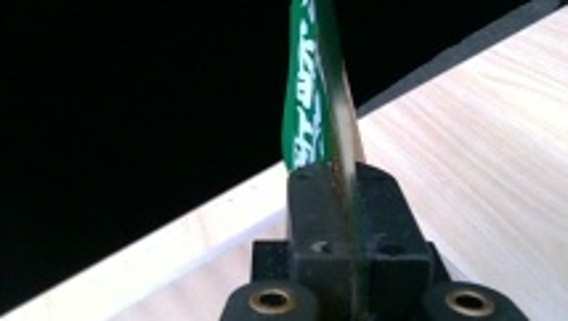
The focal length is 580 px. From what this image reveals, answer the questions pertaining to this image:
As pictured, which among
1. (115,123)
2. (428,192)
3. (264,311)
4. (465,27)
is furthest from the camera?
(465,27)

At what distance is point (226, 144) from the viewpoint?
3.111 feet

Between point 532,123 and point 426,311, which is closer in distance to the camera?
point 426,311

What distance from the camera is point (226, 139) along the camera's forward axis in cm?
94.2

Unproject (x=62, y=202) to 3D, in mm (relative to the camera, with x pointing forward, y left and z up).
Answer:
(875, 337, -65)

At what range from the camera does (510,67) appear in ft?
1.31

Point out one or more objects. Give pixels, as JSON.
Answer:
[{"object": "green bag", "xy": [309, 33]}]

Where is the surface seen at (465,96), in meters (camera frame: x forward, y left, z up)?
(0.390, -0.123, 0.043)

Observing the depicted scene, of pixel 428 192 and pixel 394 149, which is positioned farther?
pixel 394 149

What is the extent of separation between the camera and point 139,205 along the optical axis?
935 mm

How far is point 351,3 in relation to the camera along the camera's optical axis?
0.96 meters

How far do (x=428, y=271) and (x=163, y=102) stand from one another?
82.0 cm

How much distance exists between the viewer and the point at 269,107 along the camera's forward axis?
0.95 metres

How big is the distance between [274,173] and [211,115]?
538mm

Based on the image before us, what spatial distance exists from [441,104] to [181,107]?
1.827 ft

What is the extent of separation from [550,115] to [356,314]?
1.054 ft

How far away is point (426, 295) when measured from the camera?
7.2cm

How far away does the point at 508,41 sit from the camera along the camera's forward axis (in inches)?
16.64
